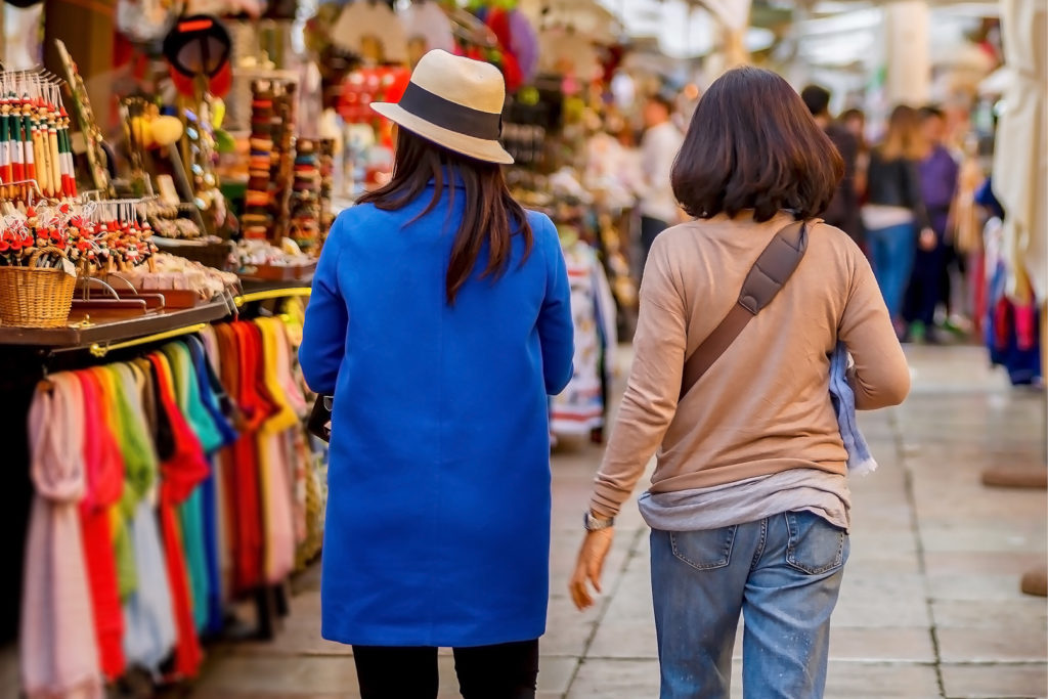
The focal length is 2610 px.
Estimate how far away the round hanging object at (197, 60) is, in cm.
966.6
